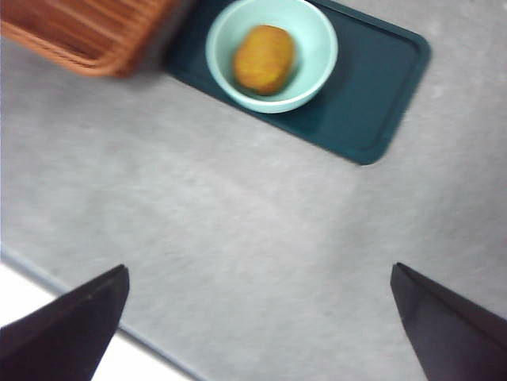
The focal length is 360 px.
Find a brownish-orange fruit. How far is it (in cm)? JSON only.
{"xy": [264, 59], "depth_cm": 35.3}
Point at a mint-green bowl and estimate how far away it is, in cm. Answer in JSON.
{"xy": [318, 39], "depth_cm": 36.1}
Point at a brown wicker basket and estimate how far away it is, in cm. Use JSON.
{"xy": [87, 32], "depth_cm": 41.9}
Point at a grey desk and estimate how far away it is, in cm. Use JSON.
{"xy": [238, 223], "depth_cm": 36.3}
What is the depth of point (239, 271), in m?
0.350
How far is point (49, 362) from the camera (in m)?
0.084
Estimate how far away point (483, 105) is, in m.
0.378
